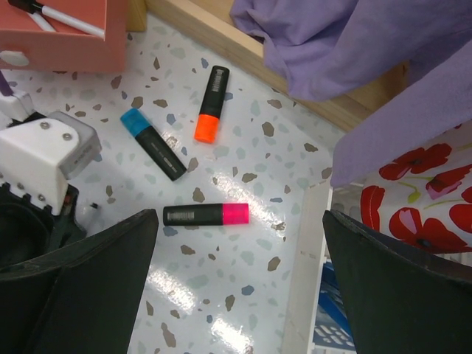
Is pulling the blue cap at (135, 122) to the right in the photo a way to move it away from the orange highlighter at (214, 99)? no
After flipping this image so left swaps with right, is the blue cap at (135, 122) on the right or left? right
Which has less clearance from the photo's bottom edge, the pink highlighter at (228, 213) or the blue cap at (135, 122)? the pink highlighter
